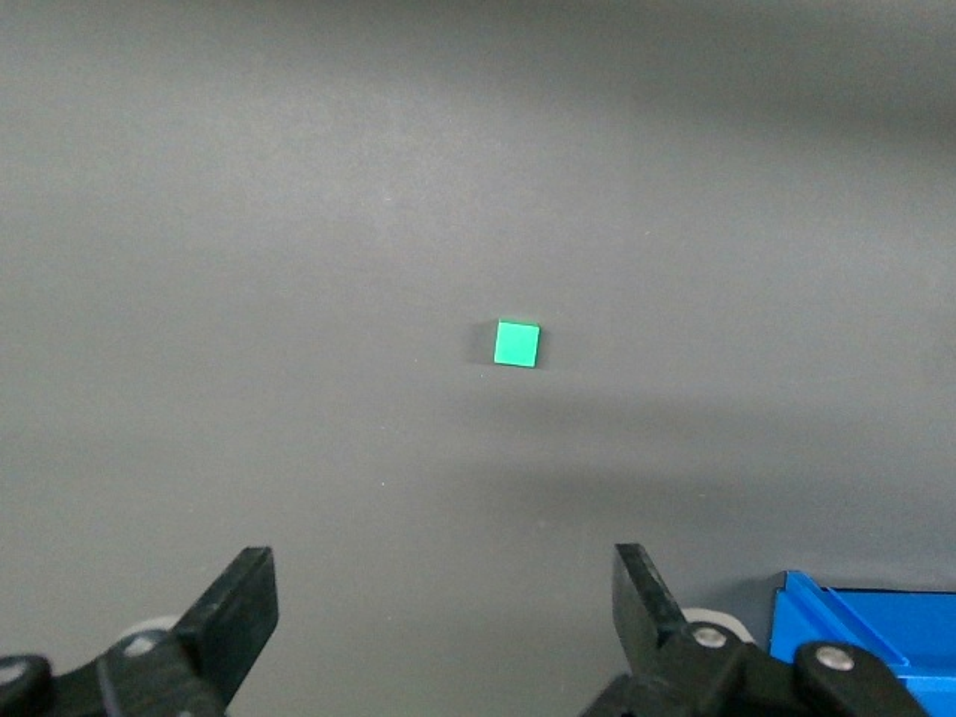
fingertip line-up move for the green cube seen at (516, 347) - 0.04 m to the right, then 0.05 m up.
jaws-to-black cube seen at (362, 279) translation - No black cube visible.
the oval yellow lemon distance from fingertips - Not visible.
